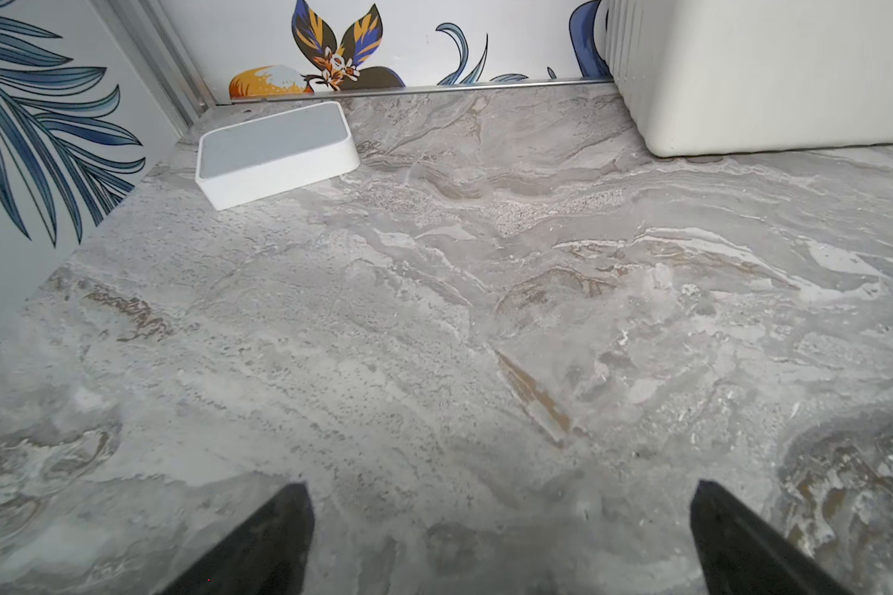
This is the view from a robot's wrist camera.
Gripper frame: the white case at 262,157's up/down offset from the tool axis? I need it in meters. 0.035 meters up
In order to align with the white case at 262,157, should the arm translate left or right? left
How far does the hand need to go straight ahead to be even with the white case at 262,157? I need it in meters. 0.221 meters
